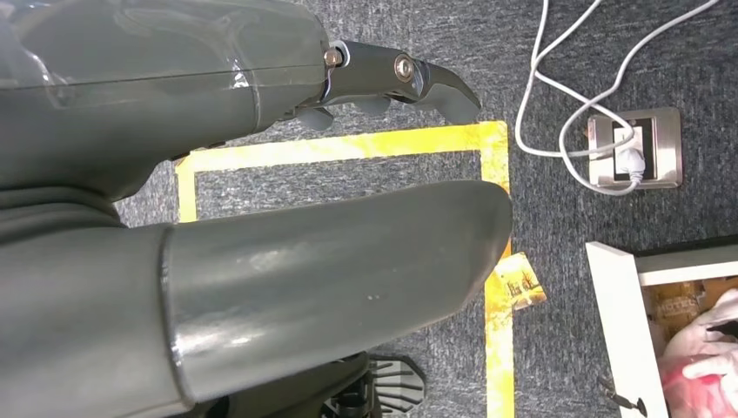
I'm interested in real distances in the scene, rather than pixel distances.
> How far is the spot at pixel <493, 79> from the spot at pixel <539, 91>?
7.7 centimetres
> Estimate depth: the spot at pixel <493, 79>.
64.5 centimetres
> Can you estimate how far the spot at pixel <443, 359> is from the spot at pixel <300, 134>?
51.7 centimetres
> Not the pixel distance, the real one: how far is the spot at pixel <717, 202> from the spot at pixel <617, 38>?
28.9 centimetres
> quick q: the spot at pixel <617, 38> farther from cam than the spot at pixel <300, 134>? Yes or no?
no
> Can you tell how far the spot at pixel <717, 202> is from the camera?
55.5 centimetres
